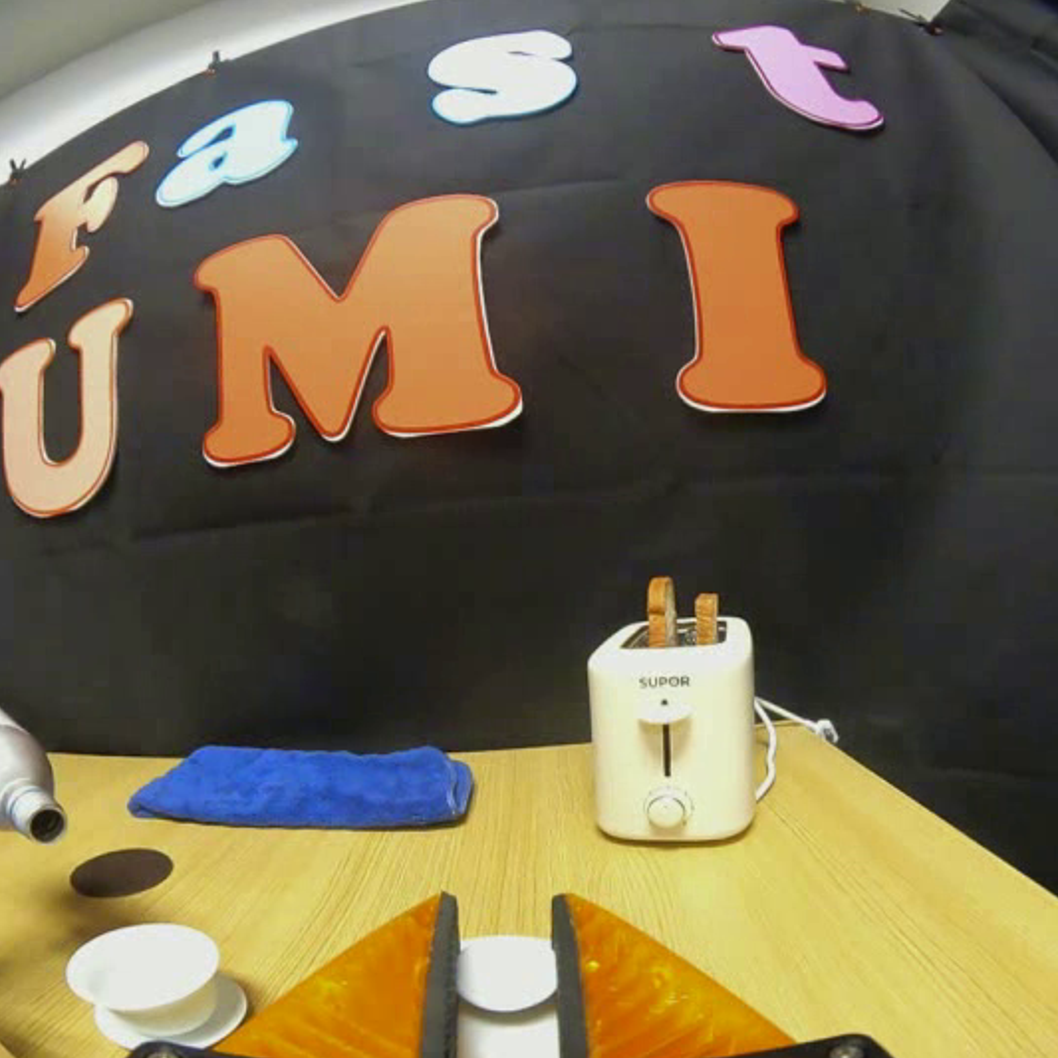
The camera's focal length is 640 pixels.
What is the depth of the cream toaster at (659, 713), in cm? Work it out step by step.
Real span ≈ 11.7 cm
Edges: (590, 716), (757, 709)
Apparent span = sqrt((757 - 590)^2 + (716 - 709)^2) = 167 px
Depth = focal length * real span / apparent span = 640 * 11.7 / 167 = 44.8 cm
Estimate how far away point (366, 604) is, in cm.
67.2
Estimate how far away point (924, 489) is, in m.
0.508
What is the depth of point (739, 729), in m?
0.403
